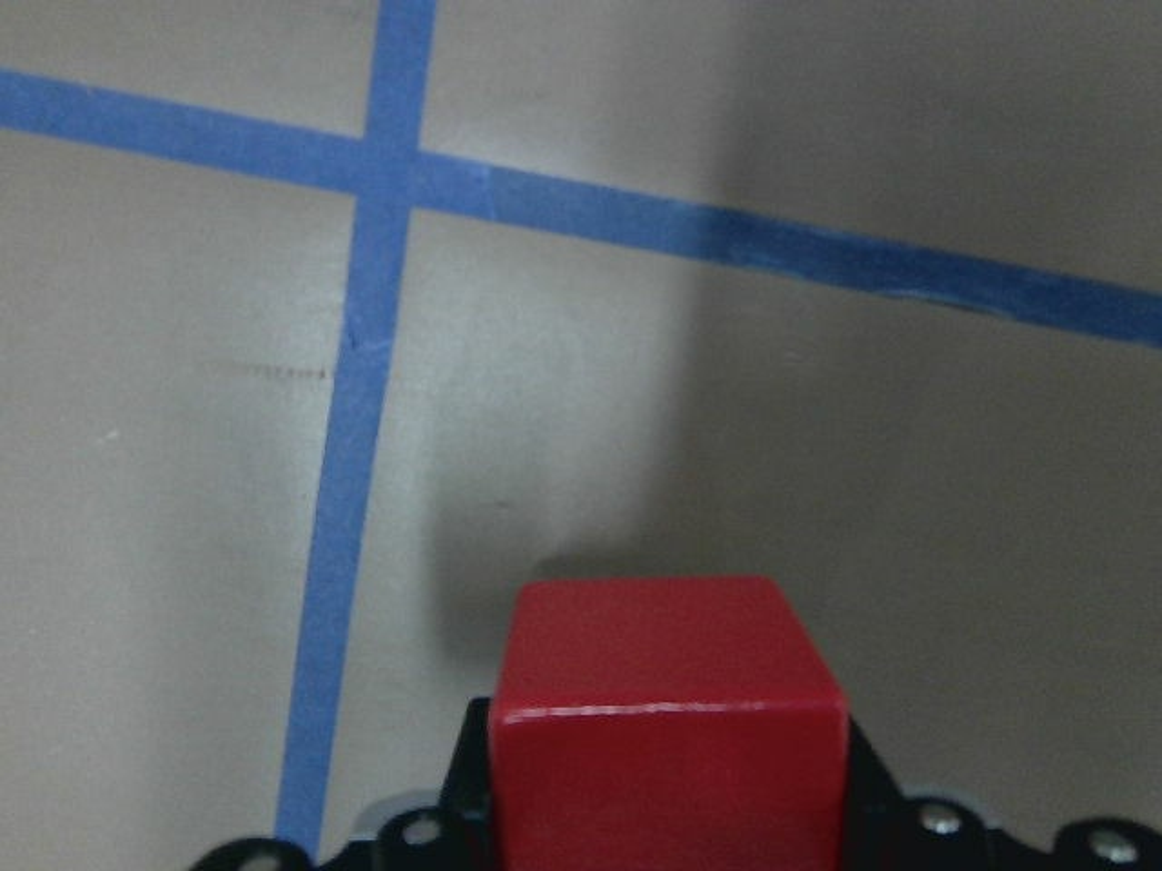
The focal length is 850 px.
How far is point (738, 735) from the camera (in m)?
0.121
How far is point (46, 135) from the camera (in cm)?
15.5
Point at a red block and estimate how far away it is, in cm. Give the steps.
Position in the image: (667, 726)
Opposite edges: (491, 724), (846, 724)
Apparent span = 846 - 491 = 355 px
Physical span ~ 5.1 cm
Depth = focal length * physical span / apparent span = 850 * 5.1 / 355 = 12.2 cm
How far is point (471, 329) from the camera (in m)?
0.162
